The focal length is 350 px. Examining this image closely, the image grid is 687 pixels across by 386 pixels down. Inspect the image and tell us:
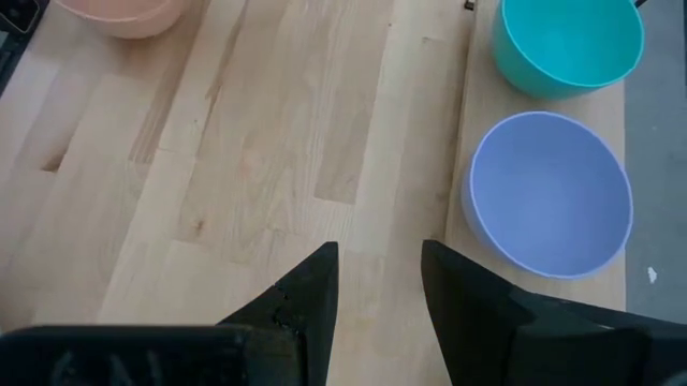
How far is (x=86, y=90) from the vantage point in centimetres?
40.3

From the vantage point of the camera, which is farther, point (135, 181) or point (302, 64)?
point (302, 64)

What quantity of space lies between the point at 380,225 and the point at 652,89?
1.736 metres

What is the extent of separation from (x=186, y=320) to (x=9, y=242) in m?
0.200

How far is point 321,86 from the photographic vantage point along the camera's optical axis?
432 millimetres

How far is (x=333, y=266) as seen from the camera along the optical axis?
86mm

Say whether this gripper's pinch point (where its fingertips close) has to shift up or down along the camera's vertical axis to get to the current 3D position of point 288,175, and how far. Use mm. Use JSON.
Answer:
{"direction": "up", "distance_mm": 43}

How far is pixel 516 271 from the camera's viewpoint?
35.6 centimetres

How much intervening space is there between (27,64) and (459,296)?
21.50 inches

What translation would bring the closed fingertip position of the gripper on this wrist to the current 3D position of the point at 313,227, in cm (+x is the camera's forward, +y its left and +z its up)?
(27.9, 4.5, -1.6)

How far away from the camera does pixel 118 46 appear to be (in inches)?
16.57

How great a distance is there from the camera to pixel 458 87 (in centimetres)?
44.8

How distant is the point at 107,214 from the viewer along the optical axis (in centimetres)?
37.1

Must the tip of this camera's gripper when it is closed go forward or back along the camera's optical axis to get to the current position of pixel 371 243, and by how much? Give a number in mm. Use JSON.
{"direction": "forward", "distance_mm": 280}

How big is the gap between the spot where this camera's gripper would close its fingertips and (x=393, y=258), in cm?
28.7

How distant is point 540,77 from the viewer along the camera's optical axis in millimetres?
330

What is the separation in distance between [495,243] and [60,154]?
45.8 cm

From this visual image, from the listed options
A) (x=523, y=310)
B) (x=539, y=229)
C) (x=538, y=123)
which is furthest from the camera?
(x=539, y=229)

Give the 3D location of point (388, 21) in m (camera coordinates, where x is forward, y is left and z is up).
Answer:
(0.464, -0.058, 0.234)

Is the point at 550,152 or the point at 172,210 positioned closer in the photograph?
the point at 550,152

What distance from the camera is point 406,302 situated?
0.377m

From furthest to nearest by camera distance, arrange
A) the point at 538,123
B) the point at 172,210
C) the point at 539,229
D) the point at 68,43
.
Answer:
the point at 68,43
the point at 172,210
the point at 539,229
the point at 538,123

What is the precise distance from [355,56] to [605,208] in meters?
0.323

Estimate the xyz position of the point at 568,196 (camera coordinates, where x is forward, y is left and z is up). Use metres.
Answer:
(0.341, -0.221, 0.000)

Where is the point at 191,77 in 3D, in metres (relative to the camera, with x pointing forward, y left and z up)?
(0.419, 0.186, 0.144)

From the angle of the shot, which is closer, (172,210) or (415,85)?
(172,210)

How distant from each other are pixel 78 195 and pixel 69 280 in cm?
9.0
